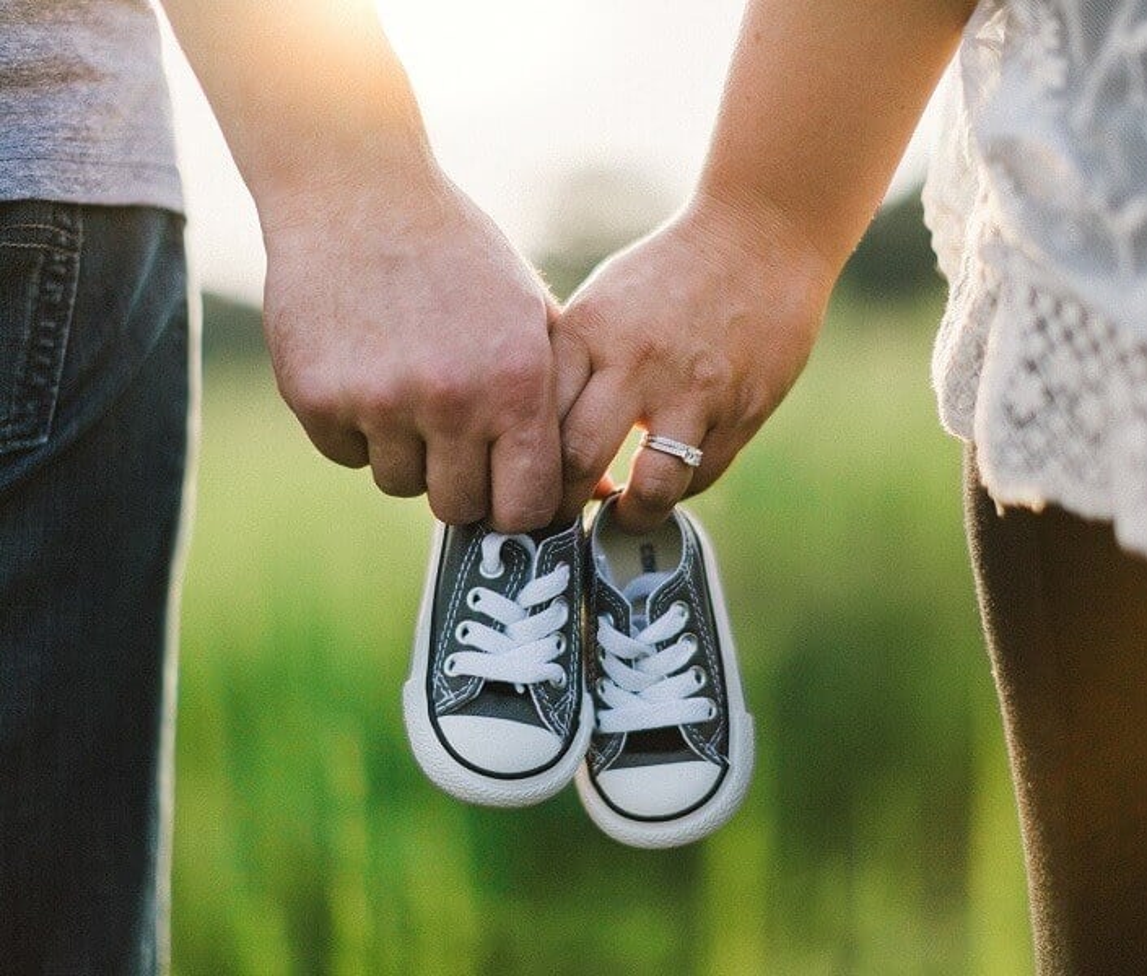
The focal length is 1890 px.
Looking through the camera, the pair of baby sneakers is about 0.619 m away.
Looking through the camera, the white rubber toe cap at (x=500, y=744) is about 0.598 m away.
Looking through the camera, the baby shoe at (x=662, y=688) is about 0.636 m away.
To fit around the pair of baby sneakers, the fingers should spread 0.111 m.
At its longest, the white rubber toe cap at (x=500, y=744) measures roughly 0.037 m.
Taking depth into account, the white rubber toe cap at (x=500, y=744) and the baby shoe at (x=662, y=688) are 0.067 m apart.
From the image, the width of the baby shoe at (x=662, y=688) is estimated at 0.048 m.
